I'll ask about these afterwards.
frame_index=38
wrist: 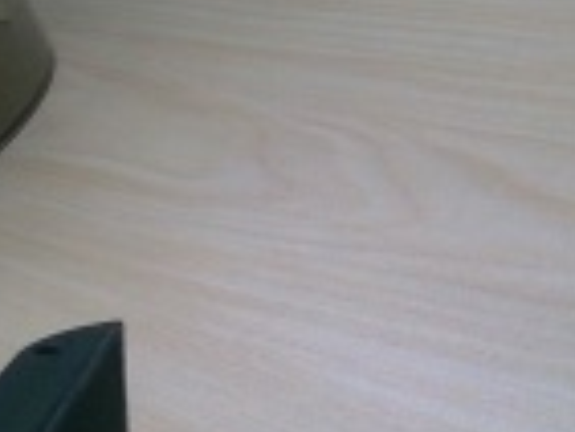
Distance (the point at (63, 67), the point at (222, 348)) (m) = 0.170
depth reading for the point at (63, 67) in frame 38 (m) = 0.328
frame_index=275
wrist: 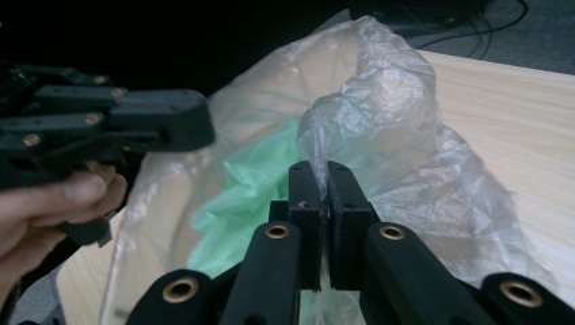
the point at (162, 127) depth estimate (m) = 0.132
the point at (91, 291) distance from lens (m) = 0.390
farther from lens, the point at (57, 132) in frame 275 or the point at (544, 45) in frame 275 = point at (544, 45) in frame 275
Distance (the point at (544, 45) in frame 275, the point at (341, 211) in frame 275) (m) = 1.648
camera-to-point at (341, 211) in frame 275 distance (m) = 0.076
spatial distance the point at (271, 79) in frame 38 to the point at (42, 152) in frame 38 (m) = 0.077
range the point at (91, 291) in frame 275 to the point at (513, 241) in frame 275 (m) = 0.487
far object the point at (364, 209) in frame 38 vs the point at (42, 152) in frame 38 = point at (42, 152) in frame 38
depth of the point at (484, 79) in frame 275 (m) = 0.370
